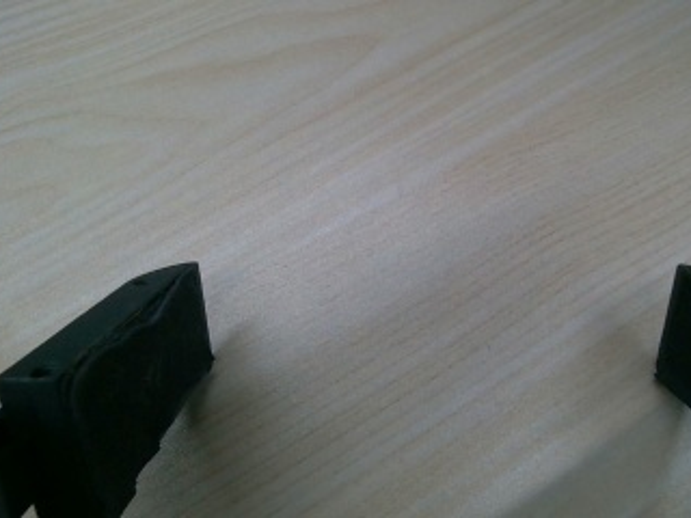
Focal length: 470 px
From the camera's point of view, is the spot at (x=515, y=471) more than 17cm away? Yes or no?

No

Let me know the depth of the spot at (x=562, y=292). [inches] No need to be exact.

4in

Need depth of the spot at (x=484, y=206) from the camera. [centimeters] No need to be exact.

11cm

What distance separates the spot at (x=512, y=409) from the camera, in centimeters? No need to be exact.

9cm

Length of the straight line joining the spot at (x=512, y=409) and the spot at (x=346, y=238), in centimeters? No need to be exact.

5cm

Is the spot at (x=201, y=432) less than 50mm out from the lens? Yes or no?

No

